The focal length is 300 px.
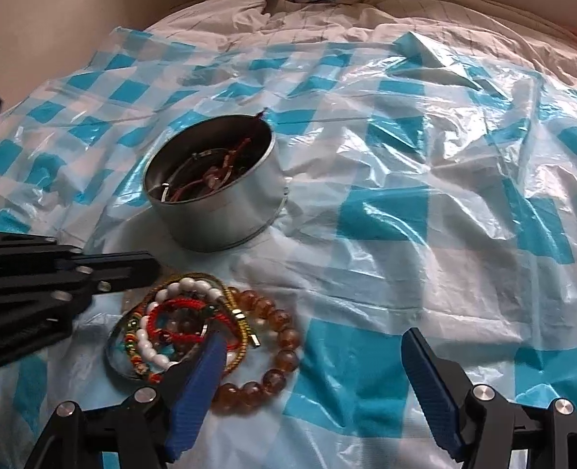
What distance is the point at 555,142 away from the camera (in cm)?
18.8

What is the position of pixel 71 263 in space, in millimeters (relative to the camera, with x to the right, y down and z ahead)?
(-119, 12, 131)

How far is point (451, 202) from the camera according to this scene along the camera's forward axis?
171mm

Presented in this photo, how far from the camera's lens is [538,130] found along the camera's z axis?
0.203m

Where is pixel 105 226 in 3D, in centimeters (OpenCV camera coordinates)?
(-14.9, -0.9, 21.0)

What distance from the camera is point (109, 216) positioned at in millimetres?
214

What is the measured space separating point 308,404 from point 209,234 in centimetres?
11.9

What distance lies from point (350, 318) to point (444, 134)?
0.644ft

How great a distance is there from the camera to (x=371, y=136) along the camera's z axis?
248 millimetres

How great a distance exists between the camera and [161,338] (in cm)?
14.2

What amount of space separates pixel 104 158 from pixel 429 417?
40.5 cm

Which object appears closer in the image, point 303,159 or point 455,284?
point 455,284

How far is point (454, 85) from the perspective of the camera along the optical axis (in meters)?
0.307

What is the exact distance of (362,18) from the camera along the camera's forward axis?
23.40 inches

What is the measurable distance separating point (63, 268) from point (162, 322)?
0.065m

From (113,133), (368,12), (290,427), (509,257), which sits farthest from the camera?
(368,12)

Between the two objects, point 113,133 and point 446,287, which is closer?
point 446,287

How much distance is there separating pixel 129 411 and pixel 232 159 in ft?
0.602

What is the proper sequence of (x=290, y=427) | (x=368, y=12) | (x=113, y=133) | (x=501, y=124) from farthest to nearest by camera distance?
(x=368, y=12) > (x=113, y=133) > (x=501, y=124) > (x=290, y=427)

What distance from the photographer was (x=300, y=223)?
197 mm

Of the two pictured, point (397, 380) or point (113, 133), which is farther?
point (113, 133)

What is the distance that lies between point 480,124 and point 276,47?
41.3 centimetres

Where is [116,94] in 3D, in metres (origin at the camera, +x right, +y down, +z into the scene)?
(-0.301, -0.246, 0.413)
